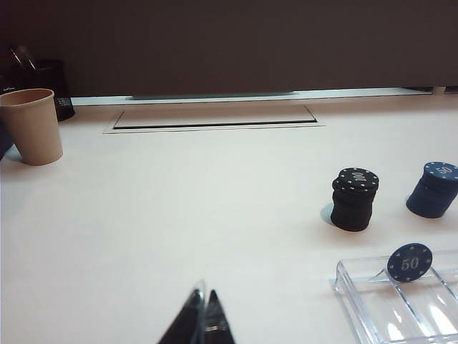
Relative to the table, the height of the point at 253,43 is 11.8 cm.
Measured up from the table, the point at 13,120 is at 7.0 cm.
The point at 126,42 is 12.5 cm above the table.
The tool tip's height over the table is 14.6 cm.
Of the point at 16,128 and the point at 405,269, the point at 16,128 is higher.
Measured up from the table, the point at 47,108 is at 7.7 cm.
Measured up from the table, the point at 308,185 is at 0.0 cm.
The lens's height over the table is 22.7 cm.
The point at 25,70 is 9.2 cm above the table.
